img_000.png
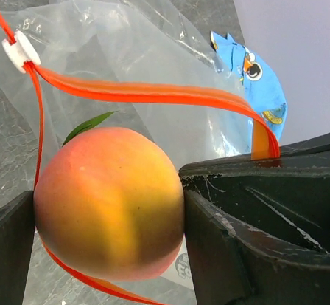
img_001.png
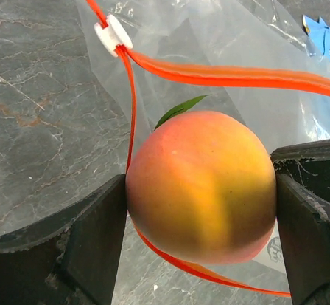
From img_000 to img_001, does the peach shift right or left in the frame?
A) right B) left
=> A)
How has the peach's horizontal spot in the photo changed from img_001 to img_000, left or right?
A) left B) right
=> A)
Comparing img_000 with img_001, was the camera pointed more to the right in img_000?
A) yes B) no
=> A)
